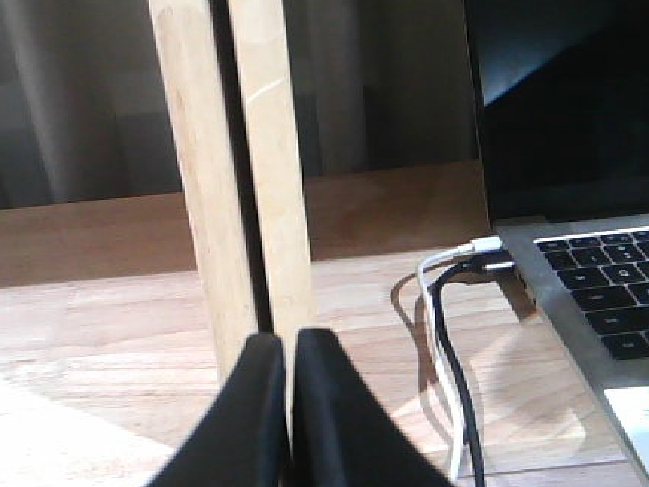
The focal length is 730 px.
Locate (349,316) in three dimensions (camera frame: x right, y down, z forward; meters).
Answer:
(0.014, 0.042, 0.423)

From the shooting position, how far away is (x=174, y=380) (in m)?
0.39

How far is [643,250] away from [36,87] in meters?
0.49

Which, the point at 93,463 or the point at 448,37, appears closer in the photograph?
the point at 93,463

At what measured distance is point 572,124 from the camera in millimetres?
474

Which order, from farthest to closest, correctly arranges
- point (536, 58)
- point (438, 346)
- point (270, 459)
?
point (536, 58) → point (438, 346) → point (270, 459)

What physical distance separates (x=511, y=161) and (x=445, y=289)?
0.324 ft

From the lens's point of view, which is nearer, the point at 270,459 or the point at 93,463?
the point at 270,459

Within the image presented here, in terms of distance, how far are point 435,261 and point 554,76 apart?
0.460 ft

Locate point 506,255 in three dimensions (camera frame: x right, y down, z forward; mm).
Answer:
(107, 7, 444)

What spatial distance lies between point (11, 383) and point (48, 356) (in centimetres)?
2.6

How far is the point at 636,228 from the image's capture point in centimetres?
45.5

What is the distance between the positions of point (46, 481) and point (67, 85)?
1.279 feet

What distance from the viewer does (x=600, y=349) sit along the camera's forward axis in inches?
14.23

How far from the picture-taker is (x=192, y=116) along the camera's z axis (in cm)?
22.2

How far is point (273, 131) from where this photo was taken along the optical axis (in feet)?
0.73

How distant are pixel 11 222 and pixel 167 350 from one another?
0.871ft

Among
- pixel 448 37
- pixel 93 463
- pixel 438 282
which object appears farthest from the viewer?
pixel 448 37

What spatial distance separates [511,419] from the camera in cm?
34.3

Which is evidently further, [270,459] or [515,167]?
[515,167]

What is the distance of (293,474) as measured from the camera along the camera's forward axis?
0.10 m

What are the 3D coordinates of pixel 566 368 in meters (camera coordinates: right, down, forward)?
(0.117, 0.060, 0.370)

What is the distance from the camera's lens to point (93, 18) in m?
0.61
